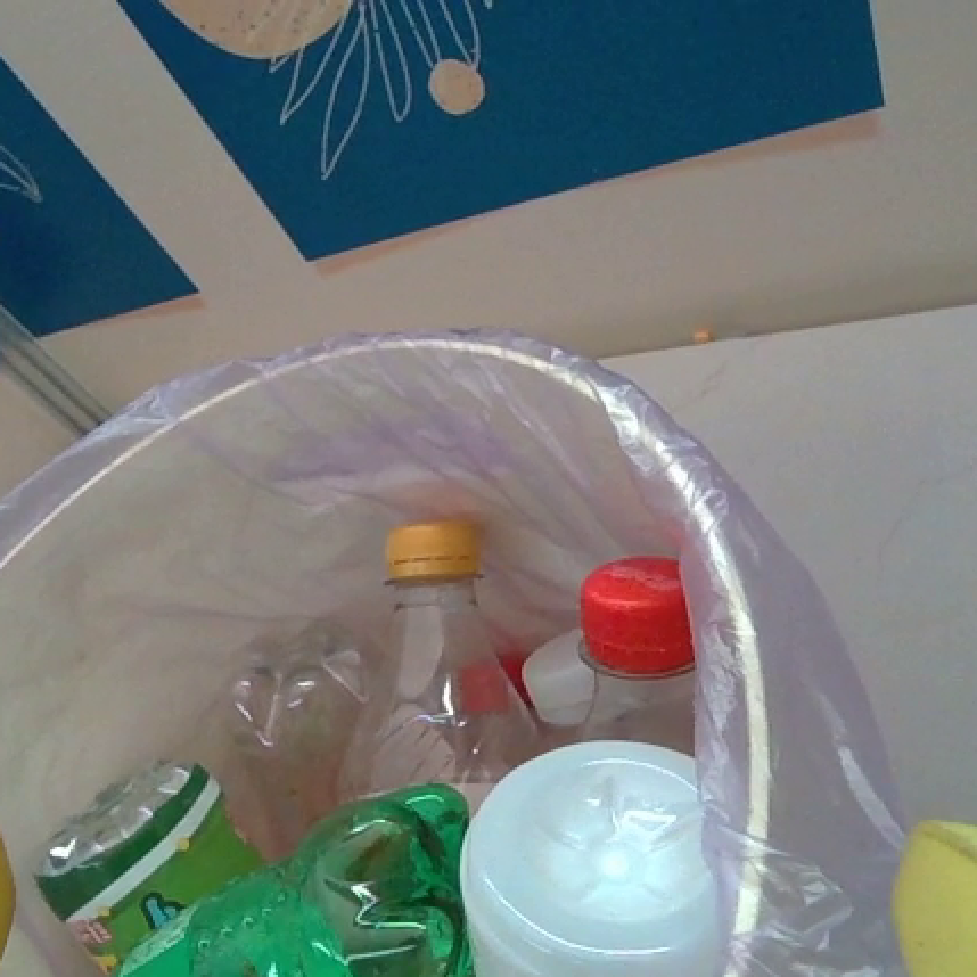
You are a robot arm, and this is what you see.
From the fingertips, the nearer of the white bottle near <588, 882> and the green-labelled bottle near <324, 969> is the white bottle.
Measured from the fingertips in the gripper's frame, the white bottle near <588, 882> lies 0.9 inches to the right, 1.9 inches down and 1.6 inches forward.
